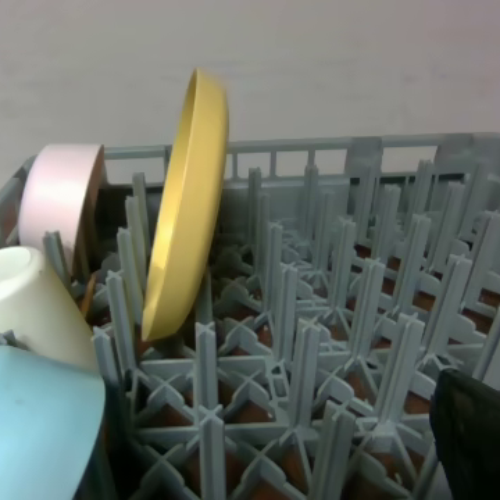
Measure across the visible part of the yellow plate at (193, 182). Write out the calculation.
Real size ≈ 15.0 cm
Opposite edges: (163, 336), (214, 80)
Size in pixels = √((214 − 163)² + (336 − 80)²) = 261 px
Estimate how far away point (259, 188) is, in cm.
44.8
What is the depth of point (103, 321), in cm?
36.0
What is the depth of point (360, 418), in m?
0.27
